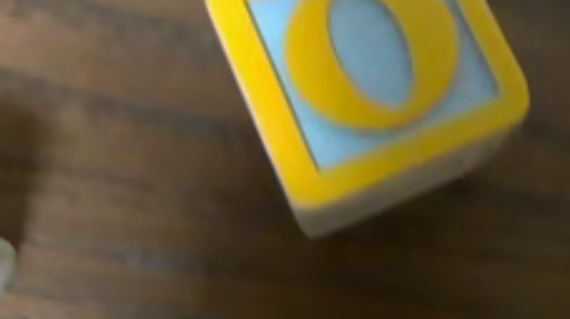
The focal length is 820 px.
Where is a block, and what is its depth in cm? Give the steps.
Pixel: (365, 46)
Edge pixels: (253, 114), (489, 9)
Apparent size = sqrt((489 - 253)**2 + (114 - 9)**2) = 258 px
Real size ~ 2.9 cm
Distance from the camera = focal length * real size / apparent size = 820 * 2.9 / 258 = 9.2 cm
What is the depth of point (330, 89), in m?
0.092
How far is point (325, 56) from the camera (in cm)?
9.3
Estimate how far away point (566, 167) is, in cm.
11.8
